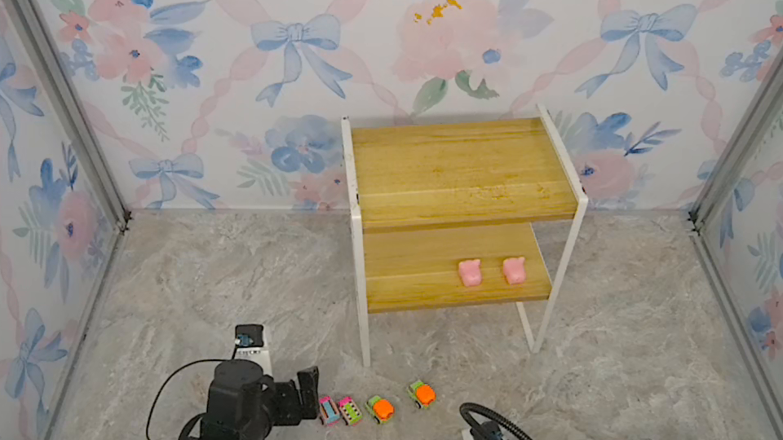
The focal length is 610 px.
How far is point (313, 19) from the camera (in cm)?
95.7
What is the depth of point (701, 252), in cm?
118.7
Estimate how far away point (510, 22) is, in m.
0.95
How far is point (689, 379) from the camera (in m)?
0.99
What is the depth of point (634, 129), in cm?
110.6
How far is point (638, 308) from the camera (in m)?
1.08
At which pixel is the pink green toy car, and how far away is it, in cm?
(351, 414), 92.4 cm
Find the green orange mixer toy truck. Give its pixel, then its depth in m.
(379, 407), 0.931 m
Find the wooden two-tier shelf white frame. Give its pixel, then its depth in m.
(444, 210), 0.773 m
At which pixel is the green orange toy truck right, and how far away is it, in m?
(423, 394), 0.946 m
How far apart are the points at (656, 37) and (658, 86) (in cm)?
9.7
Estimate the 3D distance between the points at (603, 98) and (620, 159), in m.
0.15
